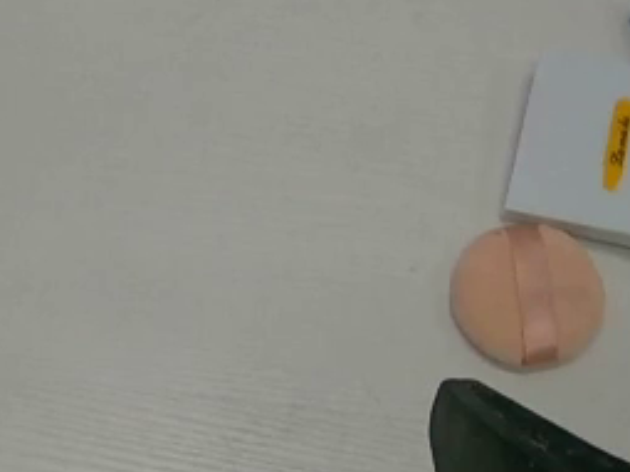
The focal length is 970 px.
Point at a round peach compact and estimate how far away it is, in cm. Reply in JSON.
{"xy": [525, 282], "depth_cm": 37.1}
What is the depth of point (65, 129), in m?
0.42
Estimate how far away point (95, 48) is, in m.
0.43
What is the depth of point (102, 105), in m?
0.42
